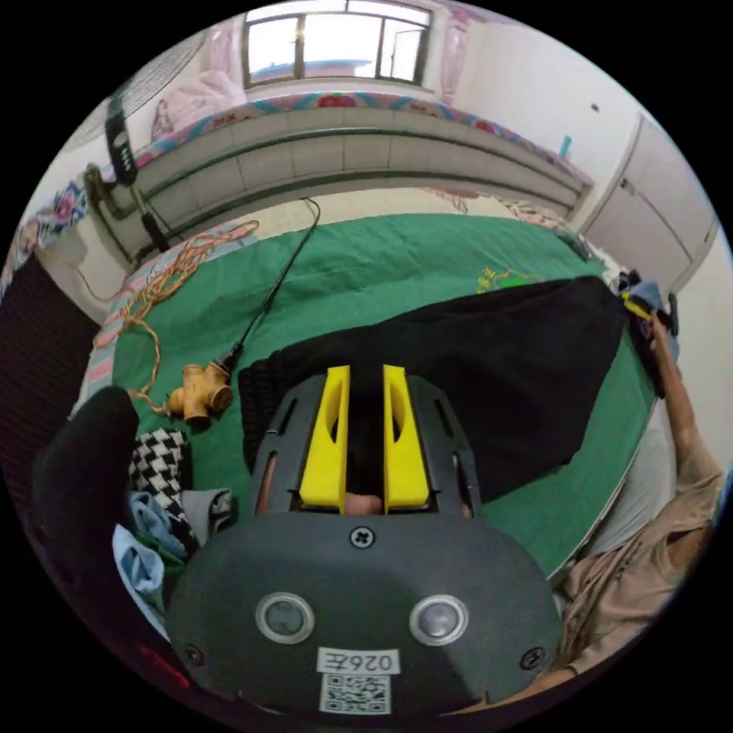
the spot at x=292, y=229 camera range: 0.463 m.
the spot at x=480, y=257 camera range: 0.448 m.
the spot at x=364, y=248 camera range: 0.418 m.
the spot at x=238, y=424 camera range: 0.286 m.
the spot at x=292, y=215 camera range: 0.497 m.
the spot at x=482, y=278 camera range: 0.426 m.
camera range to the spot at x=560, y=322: 0.360 m.
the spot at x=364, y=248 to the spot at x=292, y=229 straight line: 0.220 m.
